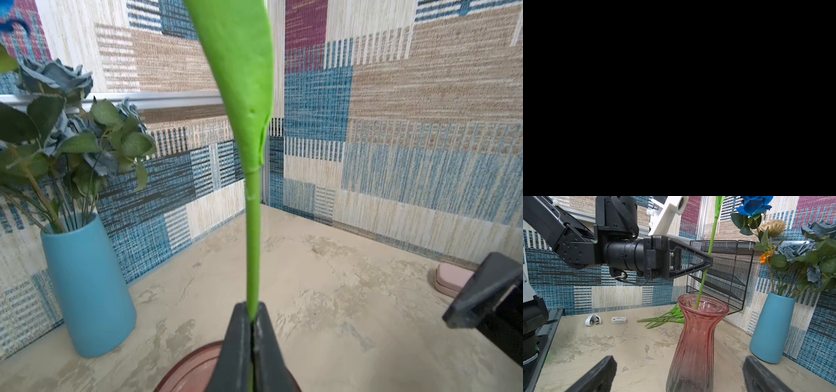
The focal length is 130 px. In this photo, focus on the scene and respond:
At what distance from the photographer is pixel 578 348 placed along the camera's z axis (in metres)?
0.414

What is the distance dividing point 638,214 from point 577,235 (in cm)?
53.2

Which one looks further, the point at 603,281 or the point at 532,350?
the point at 603,281

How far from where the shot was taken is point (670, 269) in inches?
8.92

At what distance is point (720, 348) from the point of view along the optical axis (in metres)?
0.503

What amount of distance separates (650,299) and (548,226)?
24.93 inches

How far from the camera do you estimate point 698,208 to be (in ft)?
2.813

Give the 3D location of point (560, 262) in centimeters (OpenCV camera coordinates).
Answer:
(-52.1, -13.1, 57.8)

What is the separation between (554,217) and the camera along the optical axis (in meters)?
0.236

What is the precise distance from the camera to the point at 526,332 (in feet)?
0.994

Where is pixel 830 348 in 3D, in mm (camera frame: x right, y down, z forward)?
(497, 166, 445)

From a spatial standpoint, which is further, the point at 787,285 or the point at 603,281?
the point at 603,281

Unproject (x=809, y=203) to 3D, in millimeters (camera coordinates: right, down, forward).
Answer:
(451, -295, 453)

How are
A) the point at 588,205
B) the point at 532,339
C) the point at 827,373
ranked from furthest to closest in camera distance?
1. the point at 588,205
2. the point at 827,373
3. the point at 532,339

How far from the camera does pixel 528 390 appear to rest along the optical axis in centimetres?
28.4

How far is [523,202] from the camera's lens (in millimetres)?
233

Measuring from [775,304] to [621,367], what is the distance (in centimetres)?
49.3

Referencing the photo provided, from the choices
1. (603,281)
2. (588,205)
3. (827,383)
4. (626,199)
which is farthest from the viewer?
(603,281)

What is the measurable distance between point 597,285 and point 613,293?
3.40 inches

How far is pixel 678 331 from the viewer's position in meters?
0.583

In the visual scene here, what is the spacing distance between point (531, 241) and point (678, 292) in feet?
2.443

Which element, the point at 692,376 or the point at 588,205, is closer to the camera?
the point at 692,376

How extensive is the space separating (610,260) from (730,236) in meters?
0.669
